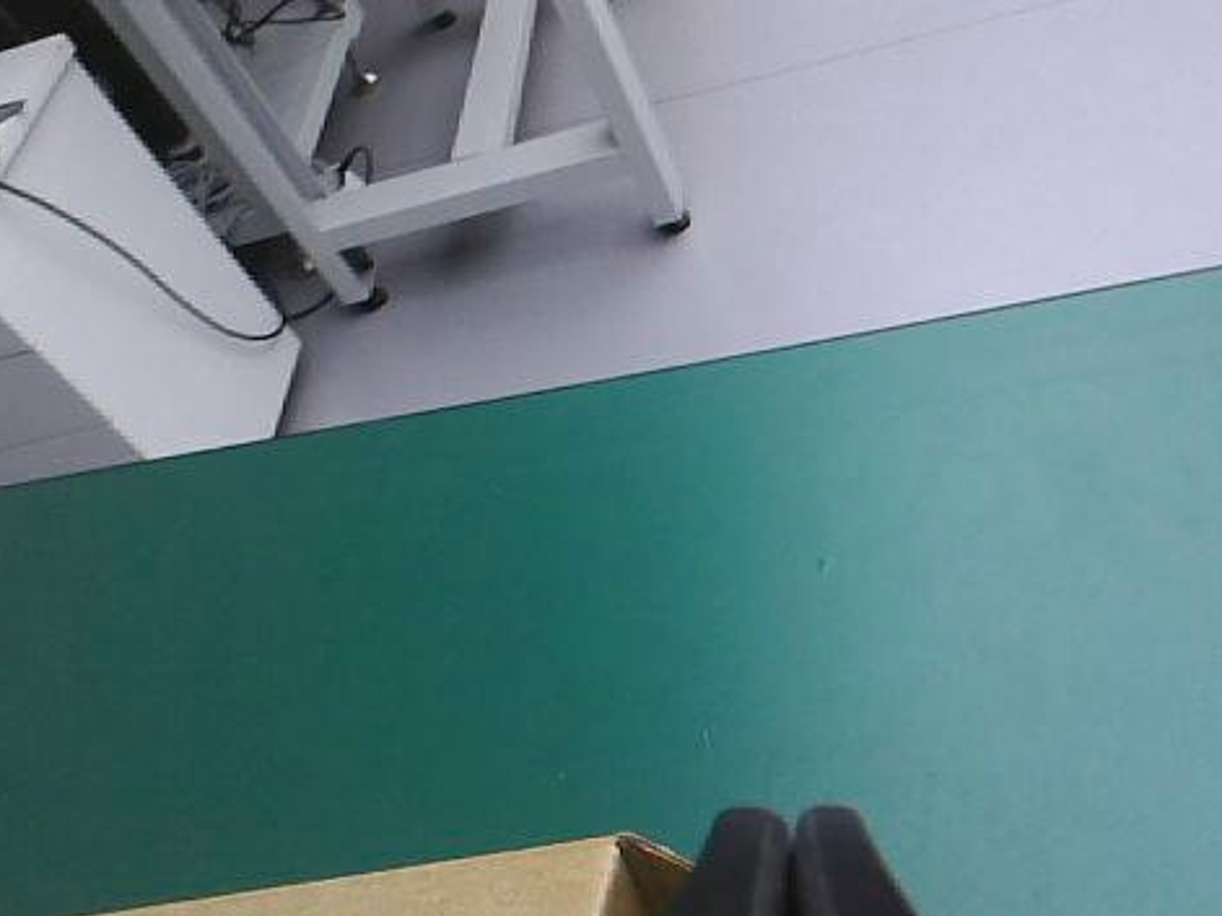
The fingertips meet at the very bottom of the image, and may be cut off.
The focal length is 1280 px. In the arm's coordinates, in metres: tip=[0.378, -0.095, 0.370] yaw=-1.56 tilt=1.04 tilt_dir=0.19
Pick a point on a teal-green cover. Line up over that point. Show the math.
Teal-green cover: pixel (1114, 598)
Going straight down, the gripper lands: below the picture
Gap right in the picture ≈ 0.042 m
Gap up in the picture ≈ 0.240 m
Picture right, in the arm's axes = (cos(yaw), sin(yaw)) = (cos(-1.56), sin(-1.56)) = (0.011, -1.000)
Picture up, in the arm's axes = (-sin(yaw), cos(yaw)) = (1.000, 0.011)
Move = gap right × picture right + gap up × picture up = 0.042 × (0.011, -1.000) + 0.240 × (1.000, 0.011) = (0.240, -0.039) m
Target = tip + move = (0.378, -0.095) + (0.240, -0.039) = (0.618, -0.134) m
Length of the move = √(0.240² + (-0.039)²) = 0.243 m
Lined up already (within 0.02 m)? 0.243 ≥ 0.02, so no
